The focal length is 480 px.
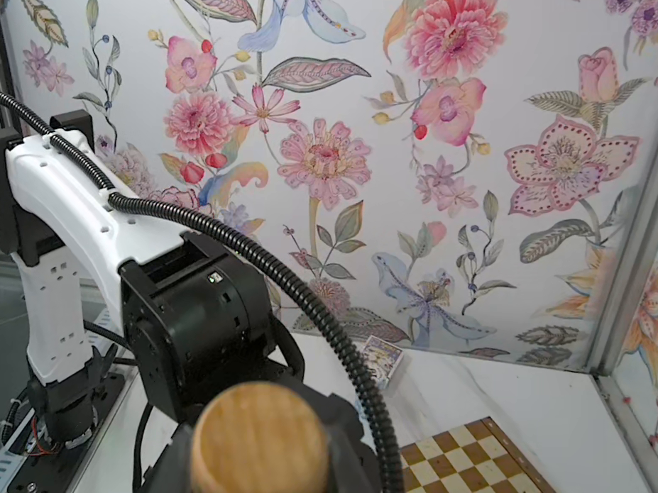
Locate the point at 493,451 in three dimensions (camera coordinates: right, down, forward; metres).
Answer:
(0.199, 0.237, 0.674)

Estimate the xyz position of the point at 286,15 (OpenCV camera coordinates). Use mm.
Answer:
(-65, -317, 667)

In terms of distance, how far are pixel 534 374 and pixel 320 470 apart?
0.832 meters

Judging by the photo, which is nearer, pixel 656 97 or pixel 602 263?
pixel 656 97

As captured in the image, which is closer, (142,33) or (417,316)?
(142,33)

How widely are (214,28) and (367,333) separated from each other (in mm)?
571

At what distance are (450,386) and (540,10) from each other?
520mm

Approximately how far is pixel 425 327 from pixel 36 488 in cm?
64.0

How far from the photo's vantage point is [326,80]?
28.05 inches

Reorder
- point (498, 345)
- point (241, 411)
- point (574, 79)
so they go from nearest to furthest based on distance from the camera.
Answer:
point (241, 411) → point (574, 79) → point (498, 345)

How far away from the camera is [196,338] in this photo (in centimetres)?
26.3

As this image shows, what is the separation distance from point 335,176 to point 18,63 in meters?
0.564

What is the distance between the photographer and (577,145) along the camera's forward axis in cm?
74.0

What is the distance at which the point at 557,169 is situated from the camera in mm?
760

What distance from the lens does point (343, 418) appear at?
0.845ft

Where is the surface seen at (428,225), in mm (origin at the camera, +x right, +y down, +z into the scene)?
(154, -37, 817)

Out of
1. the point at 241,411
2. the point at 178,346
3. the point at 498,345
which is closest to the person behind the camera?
the point at 241,411

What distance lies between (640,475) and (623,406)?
0.394 feet

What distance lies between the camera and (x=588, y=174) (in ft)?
2.496

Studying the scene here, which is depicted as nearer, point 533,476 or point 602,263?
point 533,476

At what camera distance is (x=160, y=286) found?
26.9cm

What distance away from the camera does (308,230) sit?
0.840 m

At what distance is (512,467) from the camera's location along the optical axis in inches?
26.00
